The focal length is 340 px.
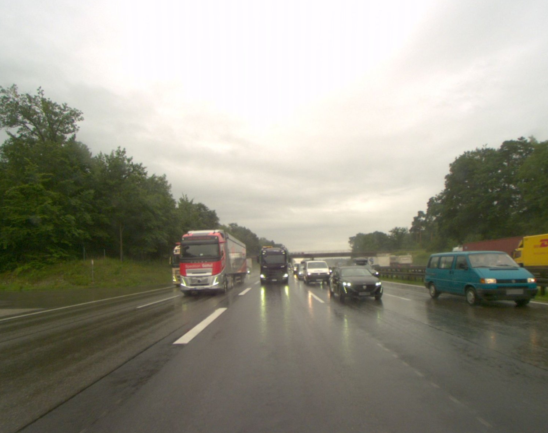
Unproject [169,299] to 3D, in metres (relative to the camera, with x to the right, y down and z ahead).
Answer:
(-5.70, 4.58, 17.70)

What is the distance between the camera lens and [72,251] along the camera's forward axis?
35446 millimetres

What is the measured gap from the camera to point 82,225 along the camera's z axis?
35.6 m

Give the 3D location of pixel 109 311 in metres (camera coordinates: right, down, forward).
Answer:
(-6.92, 4.01, 13.58)

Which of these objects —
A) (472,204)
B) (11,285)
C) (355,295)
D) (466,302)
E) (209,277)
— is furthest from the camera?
(472,204)

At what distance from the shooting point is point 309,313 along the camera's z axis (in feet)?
36.2

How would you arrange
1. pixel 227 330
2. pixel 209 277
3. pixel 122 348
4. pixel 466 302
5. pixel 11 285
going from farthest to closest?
pixel 11 285
pixel 209 277
pixel 466 302
pixel 227 330
pixel 122 348

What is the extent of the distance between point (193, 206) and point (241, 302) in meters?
57.0

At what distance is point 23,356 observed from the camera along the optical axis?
6449 mm

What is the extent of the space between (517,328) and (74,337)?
13.3m

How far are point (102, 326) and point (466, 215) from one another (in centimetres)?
8361

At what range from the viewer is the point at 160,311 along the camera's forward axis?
506 inches

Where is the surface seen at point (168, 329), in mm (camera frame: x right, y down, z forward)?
(-2986, 3188, 9003)

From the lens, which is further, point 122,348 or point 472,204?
point 472,204

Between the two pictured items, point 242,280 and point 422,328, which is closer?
point 422,328

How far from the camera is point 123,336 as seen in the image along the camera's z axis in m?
8.14

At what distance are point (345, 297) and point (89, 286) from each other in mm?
25917

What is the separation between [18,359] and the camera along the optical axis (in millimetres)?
6156

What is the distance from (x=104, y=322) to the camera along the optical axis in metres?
10.5

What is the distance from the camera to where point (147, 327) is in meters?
9.48

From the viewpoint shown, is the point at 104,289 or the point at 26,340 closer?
the point at 26,340

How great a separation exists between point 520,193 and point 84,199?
78.2m

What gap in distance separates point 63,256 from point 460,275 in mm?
34980
